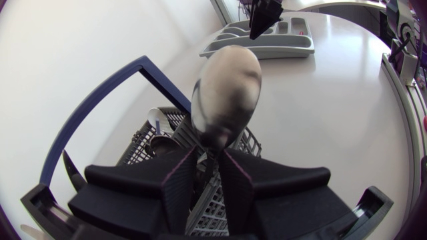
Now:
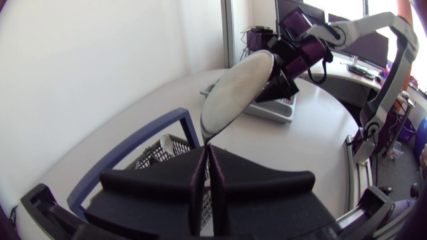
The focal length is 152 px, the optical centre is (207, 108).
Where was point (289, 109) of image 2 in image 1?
[306, 40]
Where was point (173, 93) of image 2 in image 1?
[175, 69]
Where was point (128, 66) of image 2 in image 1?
[119, 61]
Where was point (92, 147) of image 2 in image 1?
[108, 154]
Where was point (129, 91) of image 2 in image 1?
[130, 84]
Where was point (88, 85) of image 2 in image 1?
[85, 95]
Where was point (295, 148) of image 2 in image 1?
[330, 81]
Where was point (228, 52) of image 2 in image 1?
[221, 11]
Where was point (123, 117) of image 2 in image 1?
[131, 112]
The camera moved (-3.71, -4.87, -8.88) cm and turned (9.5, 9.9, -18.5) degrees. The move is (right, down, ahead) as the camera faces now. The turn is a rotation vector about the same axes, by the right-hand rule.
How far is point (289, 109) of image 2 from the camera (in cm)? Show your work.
In image 1: (306, 40)
Lens distortion: too large to triangulate
Estimated depth ≈ 48.4 cm
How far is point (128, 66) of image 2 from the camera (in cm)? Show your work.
In image 1: (119, 61)
Lens distortion: too large to triangulate
Estimated depth ≈ 62.4 cm
